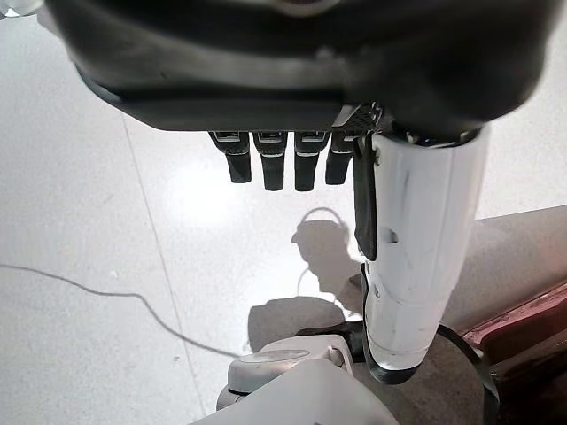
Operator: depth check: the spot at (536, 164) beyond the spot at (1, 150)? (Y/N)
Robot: N
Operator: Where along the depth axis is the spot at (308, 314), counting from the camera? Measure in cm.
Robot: approximately 47.6 cm
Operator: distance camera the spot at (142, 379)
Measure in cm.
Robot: approximately 48.1 cm
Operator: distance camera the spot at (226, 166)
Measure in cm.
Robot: approximately 56.6 cm
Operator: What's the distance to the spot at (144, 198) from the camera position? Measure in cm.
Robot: approximately 56.5 cm
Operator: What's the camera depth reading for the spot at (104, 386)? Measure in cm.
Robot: approximately 48.5 cm
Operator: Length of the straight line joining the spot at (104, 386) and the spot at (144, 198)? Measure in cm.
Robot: approximately 33.2 cm
